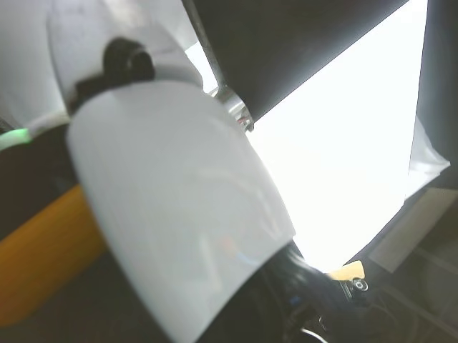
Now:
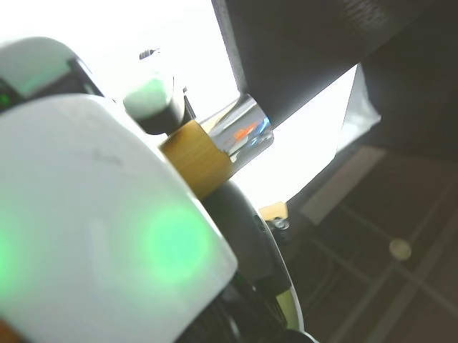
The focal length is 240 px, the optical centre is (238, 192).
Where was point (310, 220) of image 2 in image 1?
[383, 267]
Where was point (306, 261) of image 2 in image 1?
[384, 316]
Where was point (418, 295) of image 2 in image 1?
out of view
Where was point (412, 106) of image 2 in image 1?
out of view
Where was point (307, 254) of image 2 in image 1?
[384, 306]
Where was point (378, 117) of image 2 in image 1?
[448, 161]
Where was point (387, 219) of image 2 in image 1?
out of view
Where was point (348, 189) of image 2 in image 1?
[423, 231]
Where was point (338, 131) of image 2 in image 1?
[403, 180]
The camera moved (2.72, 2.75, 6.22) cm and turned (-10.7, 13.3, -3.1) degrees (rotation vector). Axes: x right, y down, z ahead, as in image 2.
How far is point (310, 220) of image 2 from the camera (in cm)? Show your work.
Match in image 1: (383, 267)
Lens distortion: too large to triangulate
Depth by eye ~ 196.0 cm
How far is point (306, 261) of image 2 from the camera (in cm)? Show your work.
Match in image 1: (384, 316)
Lens distortion: too large to triangulate
Depth by eye ~ 189.9 cm
